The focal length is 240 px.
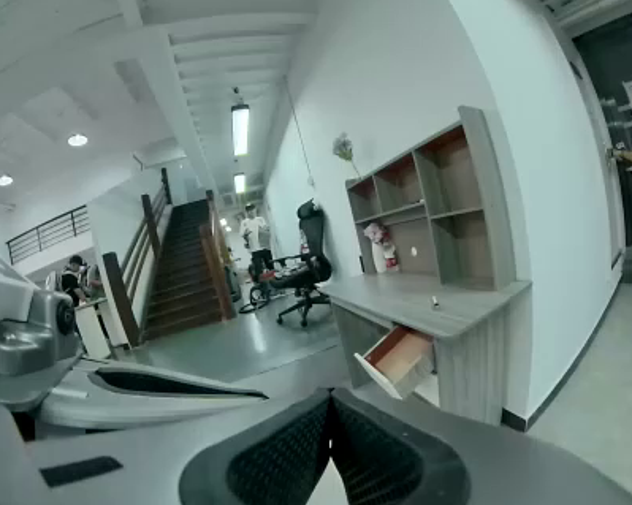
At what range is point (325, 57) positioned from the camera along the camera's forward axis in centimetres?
154.3

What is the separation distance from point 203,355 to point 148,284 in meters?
2.208

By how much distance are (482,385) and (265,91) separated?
3360 mm

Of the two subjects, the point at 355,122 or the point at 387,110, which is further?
the point at 355,122

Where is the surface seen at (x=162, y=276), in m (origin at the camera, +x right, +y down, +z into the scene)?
(-2.492, 0.349, 3.528)

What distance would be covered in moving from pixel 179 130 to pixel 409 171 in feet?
9.431

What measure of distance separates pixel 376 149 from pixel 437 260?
77.5 cm

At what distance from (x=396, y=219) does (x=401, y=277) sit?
12.85 inches

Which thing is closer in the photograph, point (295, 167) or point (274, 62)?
point (274, 62)

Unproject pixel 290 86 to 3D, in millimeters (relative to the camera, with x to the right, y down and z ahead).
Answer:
(-290, -1810, 2351)

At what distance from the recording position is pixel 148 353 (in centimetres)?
241.7

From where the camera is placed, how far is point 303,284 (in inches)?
87.17

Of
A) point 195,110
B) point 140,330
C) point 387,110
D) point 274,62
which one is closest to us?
point 387,110

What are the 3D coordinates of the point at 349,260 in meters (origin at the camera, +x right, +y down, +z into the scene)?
(0.289, 0.068, 2.063)

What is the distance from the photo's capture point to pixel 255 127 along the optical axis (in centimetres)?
337.8

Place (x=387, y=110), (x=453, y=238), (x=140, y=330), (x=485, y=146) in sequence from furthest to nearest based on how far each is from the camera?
(x=140, y=330) > (x=387, y=110) > (x=453, y=238) > (x=485, y=146)

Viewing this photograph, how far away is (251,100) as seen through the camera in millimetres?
2740

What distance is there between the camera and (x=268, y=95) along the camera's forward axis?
107.86 inches

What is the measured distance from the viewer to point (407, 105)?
99.0 centimetres

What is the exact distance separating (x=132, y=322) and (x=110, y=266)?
0.809m

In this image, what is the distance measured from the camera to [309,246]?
2398mm

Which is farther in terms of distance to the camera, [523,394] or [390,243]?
[390,243]

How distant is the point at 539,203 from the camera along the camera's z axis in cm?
65.7
